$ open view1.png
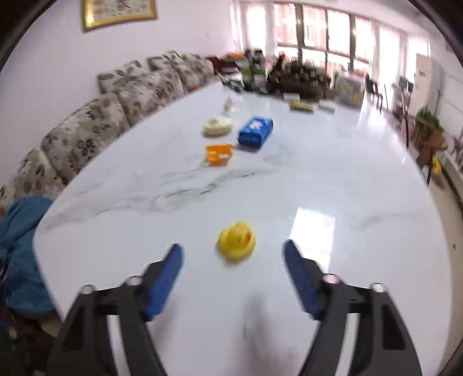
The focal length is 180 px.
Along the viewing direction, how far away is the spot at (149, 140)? around 364 millimeters
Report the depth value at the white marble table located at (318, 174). around 242 millimeters
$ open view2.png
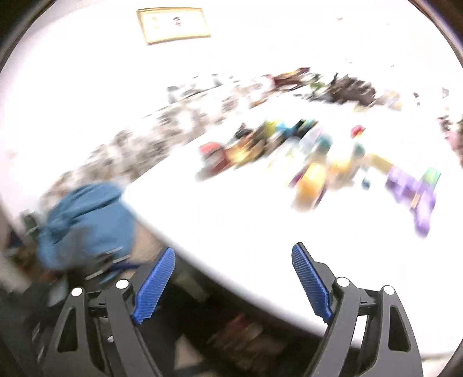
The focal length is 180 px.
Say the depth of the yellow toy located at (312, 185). around 204 millimeters
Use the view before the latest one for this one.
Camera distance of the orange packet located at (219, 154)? around 276 millimeters
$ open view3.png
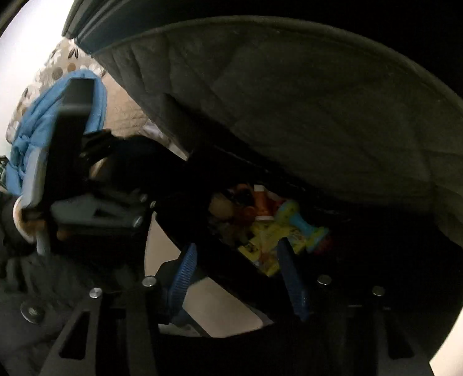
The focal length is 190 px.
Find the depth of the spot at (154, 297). around 72 millimeters
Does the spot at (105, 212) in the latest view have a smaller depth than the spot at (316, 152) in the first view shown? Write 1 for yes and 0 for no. 1
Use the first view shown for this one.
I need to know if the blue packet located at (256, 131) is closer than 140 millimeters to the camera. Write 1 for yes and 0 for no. 0
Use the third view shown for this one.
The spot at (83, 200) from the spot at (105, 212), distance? around 19 millimeters
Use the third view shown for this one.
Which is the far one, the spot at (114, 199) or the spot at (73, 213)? the spot at (114, 199)
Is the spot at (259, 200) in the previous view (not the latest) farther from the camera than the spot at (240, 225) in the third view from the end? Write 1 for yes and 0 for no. 1
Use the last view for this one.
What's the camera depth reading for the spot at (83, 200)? around 100 millimeters
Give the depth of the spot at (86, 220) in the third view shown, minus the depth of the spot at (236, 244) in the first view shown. -65 millimeters
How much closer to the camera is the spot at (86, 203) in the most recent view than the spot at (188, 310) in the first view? 34 millimeters
